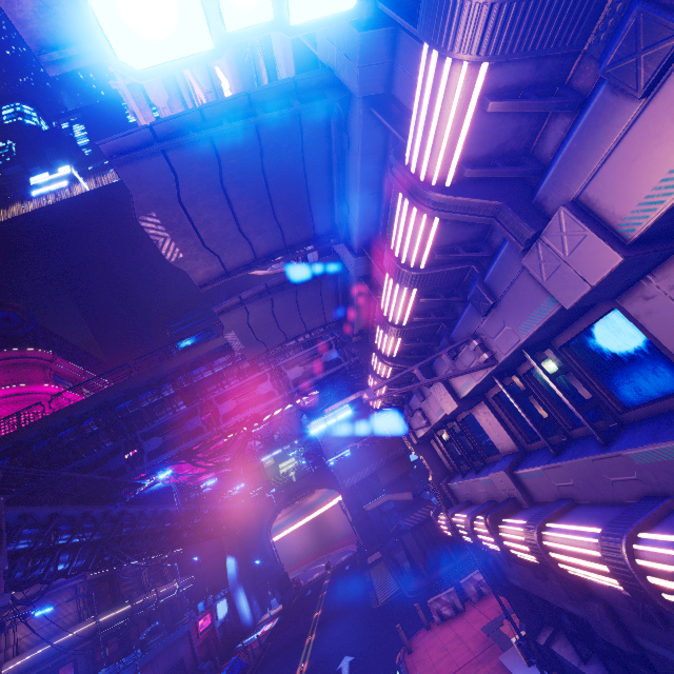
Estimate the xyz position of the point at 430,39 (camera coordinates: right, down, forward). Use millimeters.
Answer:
(768, -2450, 2775)

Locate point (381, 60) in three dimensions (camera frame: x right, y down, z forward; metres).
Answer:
(0.69, -4.28, 5.22)

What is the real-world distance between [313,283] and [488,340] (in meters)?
6.65

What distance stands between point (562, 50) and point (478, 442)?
8.58 metres

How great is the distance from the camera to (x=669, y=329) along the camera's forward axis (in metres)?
3.39

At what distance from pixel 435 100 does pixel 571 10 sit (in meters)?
1.07

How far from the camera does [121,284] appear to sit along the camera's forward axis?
7169 cm

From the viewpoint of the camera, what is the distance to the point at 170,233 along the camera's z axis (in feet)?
23.2

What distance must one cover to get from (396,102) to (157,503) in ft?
86.1

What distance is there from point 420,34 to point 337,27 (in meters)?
3.38

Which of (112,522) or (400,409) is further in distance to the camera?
(112,522)

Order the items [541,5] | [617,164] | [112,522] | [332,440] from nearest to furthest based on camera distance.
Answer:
1. [541,5]
2. [617,164]
3. [112,522]
4. [332,440]

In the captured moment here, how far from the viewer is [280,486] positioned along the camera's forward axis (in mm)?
52156

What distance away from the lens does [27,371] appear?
122 ft

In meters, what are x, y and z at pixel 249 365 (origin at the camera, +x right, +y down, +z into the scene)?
(-6.19, 2.04, 23.72)

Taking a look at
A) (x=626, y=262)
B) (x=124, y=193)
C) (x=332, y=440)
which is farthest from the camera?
(x=124, y=193)

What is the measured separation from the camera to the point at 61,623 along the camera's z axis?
89.6 feet

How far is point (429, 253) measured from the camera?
4883mm

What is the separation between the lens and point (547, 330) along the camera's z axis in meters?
4.55

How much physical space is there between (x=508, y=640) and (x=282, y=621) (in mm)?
33031

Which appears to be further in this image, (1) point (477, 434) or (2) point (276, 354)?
(2) point (276, 354)

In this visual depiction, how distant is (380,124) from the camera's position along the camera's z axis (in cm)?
625

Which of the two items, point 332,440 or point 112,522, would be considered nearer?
point 112,522
